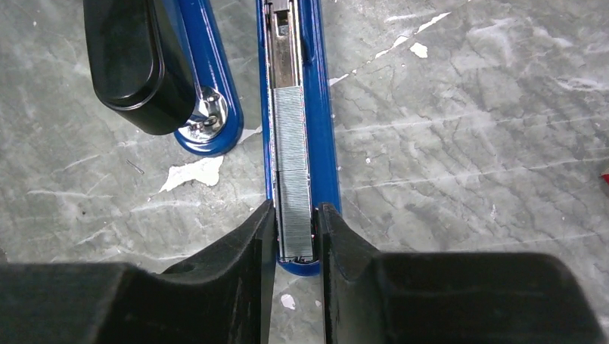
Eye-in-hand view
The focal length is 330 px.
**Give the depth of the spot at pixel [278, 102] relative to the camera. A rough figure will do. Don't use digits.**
Fourteen centimetres

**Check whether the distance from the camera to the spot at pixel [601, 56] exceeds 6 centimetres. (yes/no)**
Yes

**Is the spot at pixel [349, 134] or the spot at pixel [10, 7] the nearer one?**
The spot at pixel [349, 134]

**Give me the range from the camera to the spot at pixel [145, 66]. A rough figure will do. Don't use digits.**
Eleven centimetres

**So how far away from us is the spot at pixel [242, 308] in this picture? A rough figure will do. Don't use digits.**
Seven centimetres

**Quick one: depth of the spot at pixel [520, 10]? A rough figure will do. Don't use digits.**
Fifteen centimetres

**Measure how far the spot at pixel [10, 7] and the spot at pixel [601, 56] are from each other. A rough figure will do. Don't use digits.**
Thirty-two centimetres

